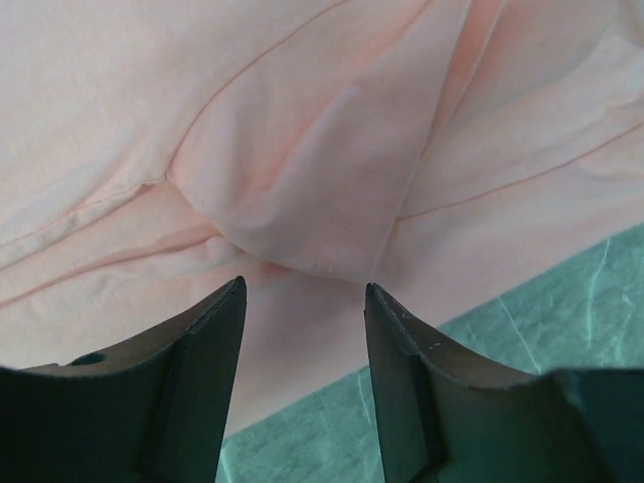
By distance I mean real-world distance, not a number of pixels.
<question>Between pixel (357, 289) and pixel (535, 242), how far is it? Round it. Reply in plain English.</question>
<answer>Roughly 10 cm in a straight line.</answer>
<question>Report the point-to-point distance between pixel (405, 454) and pixel (124, 248). Round it. Reply in plain English.</question>
<answer>Looks like 14 cm.</answer>
<question>Let me know whether pixel (124, 248) is farther from the camera than 8.5 cm.</question>
<answer>Yes</answer>
<question>Does the camera see pixel (77, 14) from a shorter distance than pixel (357, 289)?</question>
<answer>Yes</answer>
<question>Checking: how far is pixel (304, 343) from my camera right now? Round it. Reply in plain English.</question>
<answer>19 cm, roughly.</answer>
